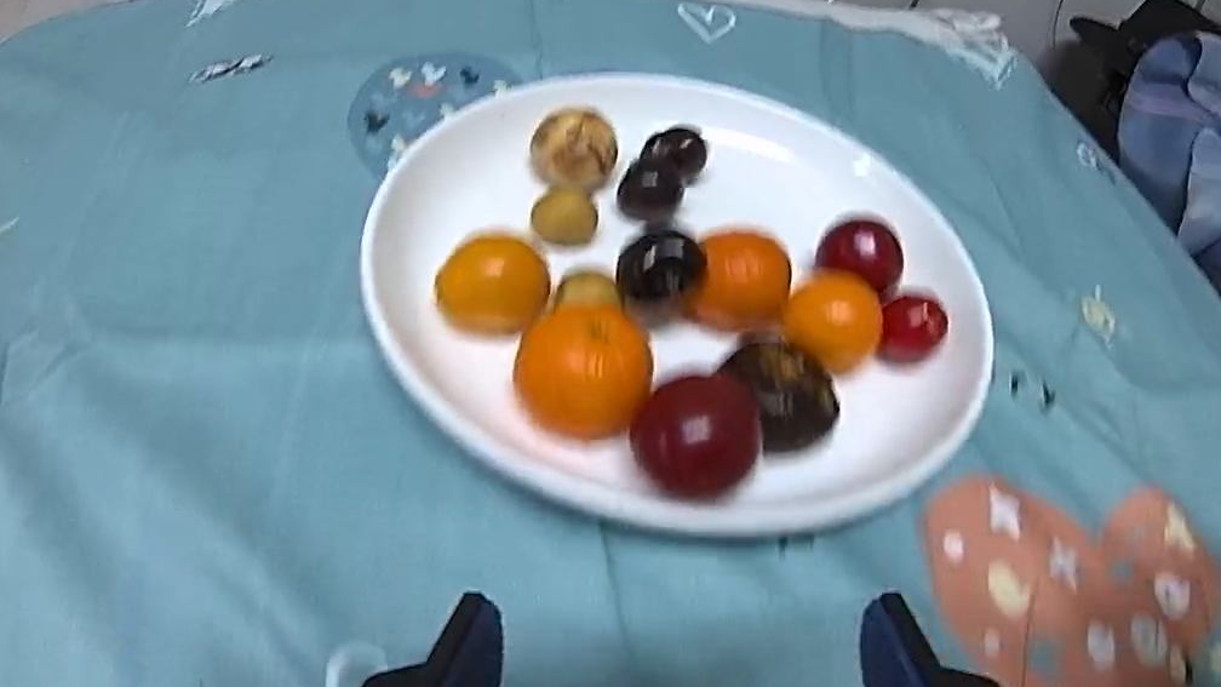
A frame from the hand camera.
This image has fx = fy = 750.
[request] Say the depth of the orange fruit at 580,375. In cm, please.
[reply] 22.8 centimeters
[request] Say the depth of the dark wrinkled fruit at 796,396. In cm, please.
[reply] 25.0 centimeters
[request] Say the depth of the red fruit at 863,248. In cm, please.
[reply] 29.8 centimeters
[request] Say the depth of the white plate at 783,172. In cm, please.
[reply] 35.6 centimeters
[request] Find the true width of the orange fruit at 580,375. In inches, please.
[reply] 1.7 inches
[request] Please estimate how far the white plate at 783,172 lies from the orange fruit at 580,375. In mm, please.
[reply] 187 millimeters
